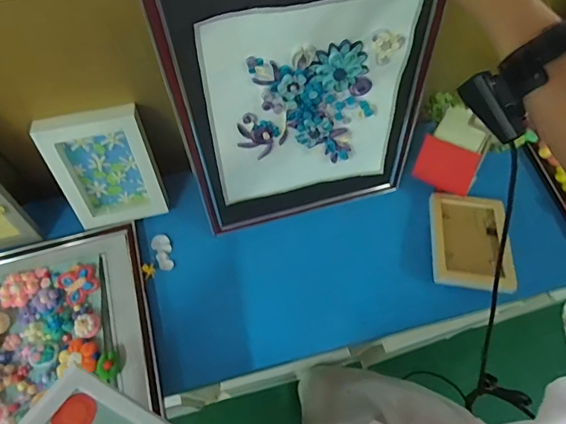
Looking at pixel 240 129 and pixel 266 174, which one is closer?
pixel 240 129

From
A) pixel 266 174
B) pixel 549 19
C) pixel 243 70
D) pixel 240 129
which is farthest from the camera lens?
pixel 266 174

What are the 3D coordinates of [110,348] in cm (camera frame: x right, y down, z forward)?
(-23.4, 18.5, 59.2)

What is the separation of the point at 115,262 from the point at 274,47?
0.399 metres

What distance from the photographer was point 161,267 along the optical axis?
654mm

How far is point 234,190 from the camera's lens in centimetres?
59.9

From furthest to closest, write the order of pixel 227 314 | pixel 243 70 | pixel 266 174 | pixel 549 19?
1. pixel 227 314
2. pixel 266 174
3. pixel 243 70
4. pixel 549 19

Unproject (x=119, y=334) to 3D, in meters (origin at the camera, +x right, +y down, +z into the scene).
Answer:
(-0.226, 0.169, 0.603)

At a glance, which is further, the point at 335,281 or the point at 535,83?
the point at 335,281

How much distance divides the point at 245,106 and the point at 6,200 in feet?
1.200

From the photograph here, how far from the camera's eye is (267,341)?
654mm

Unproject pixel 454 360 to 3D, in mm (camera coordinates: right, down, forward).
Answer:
(357, 306, 885)

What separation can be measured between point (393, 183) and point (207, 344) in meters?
0.384

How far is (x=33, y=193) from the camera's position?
0.668 meters

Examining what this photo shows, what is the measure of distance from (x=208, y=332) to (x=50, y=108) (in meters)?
0.393

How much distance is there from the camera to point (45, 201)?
2.240 feet

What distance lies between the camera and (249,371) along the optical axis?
63.3 centimetres

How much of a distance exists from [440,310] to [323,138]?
0.317m

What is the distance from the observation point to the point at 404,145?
63.2 cm

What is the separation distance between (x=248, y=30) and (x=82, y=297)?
0.440m

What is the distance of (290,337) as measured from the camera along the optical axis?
66.2cm

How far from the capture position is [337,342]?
0.663 meters

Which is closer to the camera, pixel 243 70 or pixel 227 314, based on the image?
pixel 243 70
